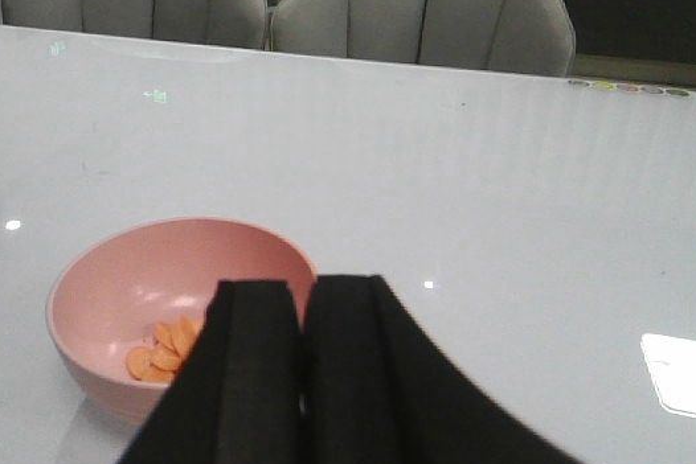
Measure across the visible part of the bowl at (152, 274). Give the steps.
Physical span ≈ 13.4 cm
Edge pixels: (67, 365), (276, 233)
Span in pixels = sqrt((276 - 67)^2 + (365 - 233)^2) = 247 px
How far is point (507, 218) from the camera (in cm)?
51.6
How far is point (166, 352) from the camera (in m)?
0.356
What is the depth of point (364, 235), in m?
0.488
